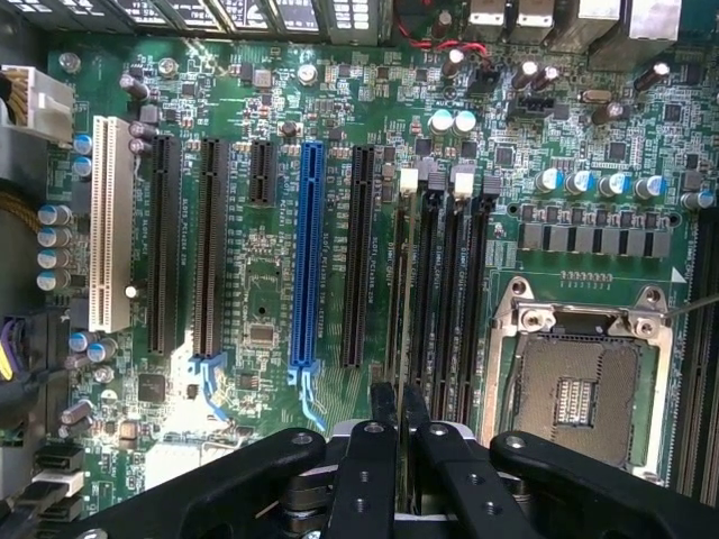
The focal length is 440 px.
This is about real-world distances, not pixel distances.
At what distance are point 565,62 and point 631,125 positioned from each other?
0.122ft

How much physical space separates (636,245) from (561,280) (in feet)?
0.104

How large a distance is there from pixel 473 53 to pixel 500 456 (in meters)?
0.150

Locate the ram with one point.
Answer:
[407,303]

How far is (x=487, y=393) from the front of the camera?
7.35 inches

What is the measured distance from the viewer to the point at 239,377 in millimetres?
189

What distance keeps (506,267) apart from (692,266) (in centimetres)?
7.7

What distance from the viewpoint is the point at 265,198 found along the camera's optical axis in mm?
176

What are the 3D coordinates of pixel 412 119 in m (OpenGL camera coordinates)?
(0.022, 0.063, -0.180)

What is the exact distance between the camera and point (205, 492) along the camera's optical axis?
0.082m

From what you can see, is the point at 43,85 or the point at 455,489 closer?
the point at 455,489

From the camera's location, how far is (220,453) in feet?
0.619

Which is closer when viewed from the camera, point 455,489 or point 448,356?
point 455,489

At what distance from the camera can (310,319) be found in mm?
178

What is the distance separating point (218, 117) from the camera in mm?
182

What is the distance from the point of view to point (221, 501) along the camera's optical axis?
83mm

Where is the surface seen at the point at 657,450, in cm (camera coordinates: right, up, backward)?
(12.8, -7.5, -18.7)
